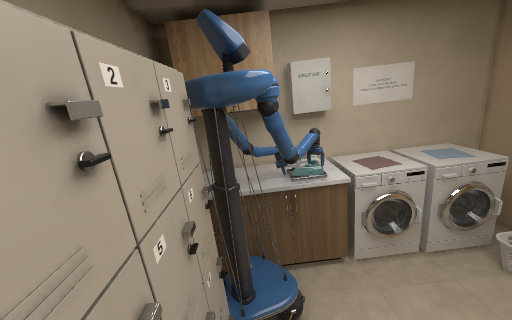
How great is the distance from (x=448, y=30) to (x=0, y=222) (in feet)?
9.95

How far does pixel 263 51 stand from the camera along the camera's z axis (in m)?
1.74

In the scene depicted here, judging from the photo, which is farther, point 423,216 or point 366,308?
point 423,216

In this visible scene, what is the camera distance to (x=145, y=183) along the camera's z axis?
0.50 m

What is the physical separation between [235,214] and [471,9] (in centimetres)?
279.5

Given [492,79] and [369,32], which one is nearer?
[369,32]

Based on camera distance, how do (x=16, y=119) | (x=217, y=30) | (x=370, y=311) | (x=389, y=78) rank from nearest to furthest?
1. (x=16, y=119)
2. (x=217, y=30)
3. (x=370, y=311)
4. (x=389, y=78)

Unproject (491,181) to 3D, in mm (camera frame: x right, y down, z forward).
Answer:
(1960, 179, 1827)

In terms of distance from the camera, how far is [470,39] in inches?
81.93

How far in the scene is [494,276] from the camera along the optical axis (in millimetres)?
1706

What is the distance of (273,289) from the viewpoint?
1509mm

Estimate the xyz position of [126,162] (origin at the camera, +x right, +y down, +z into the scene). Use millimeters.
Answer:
(-255, 5, 432)

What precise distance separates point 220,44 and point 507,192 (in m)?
2.99

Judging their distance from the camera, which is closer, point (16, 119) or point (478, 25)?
point (16, 119)

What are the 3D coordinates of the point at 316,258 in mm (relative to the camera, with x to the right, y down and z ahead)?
(542, 883, 1967)

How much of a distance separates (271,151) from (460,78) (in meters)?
2.08

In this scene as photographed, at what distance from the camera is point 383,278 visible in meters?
1.81

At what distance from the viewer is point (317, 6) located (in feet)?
6.43

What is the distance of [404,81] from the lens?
2.16 meters

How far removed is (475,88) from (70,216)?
3.21 metres

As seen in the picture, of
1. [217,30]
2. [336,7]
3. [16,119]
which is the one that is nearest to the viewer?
[16,119]

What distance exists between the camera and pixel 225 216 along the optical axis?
1.27 meters

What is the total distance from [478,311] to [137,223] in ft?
7.22
